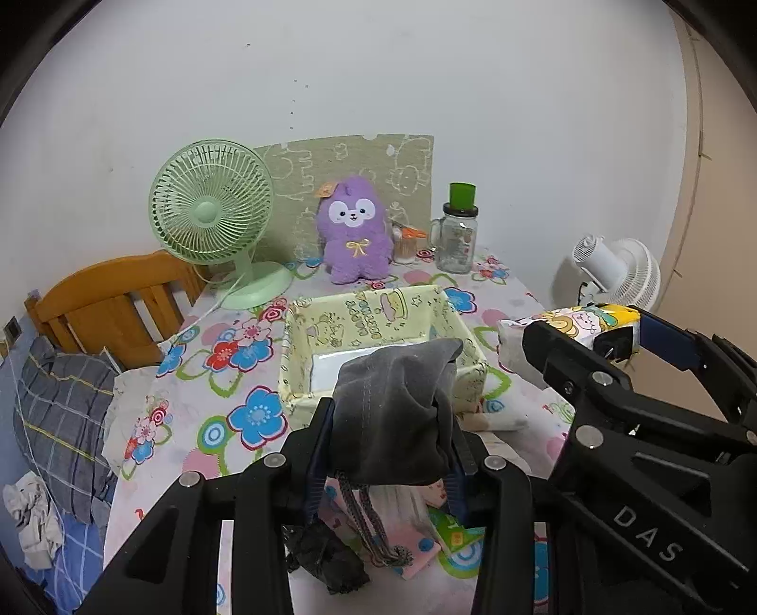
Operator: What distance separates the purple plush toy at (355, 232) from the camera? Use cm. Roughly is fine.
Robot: 53 centimeters
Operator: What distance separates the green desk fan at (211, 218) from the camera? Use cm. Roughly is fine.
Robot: 36 centimeters
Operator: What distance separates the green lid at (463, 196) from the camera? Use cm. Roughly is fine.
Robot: 50 centimeters
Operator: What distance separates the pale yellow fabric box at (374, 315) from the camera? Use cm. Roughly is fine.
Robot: 38 centimeters
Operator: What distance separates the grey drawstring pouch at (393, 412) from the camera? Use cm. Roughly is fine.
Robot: 8 centimeters
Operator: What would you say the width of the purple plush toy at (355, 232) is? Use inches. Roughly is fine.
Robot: 5 inches
